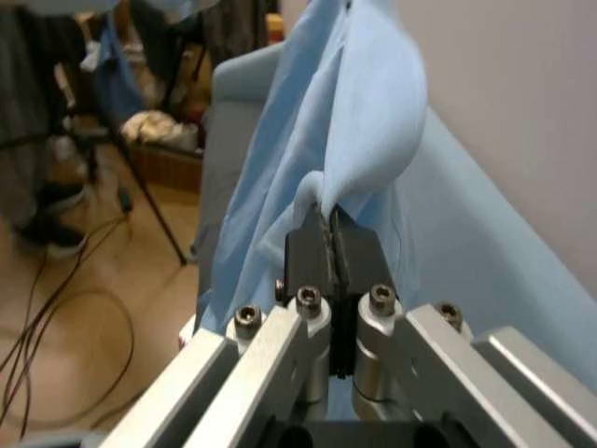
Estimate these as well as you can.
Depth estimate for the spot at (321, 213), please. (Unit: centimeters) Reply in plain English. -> From the viewpoint of this photo, the spot at (321, 213) is 13.3 centimeters away.
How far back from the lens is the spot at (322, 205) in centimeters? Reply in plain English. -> From the lens, the spot at (322, 205) is about 13.3 centimeters away.
